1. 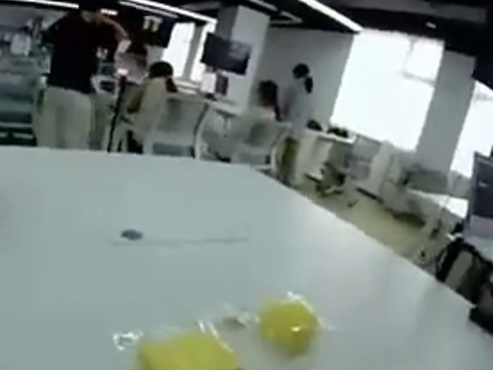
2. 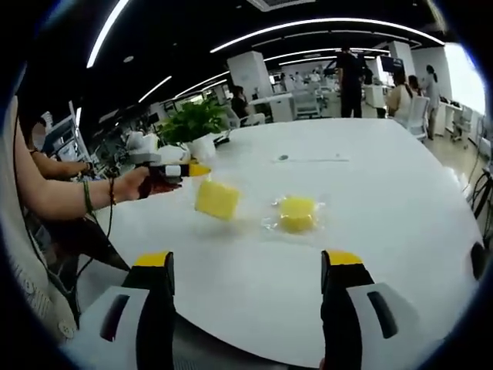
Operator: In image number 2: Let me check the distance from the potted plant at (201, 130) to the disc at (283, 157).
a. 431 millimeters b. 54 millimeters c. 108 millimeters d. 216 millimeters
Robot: a
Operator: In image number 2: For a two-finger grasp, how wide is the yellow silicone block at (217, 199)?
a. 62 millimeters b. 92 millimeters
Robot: b
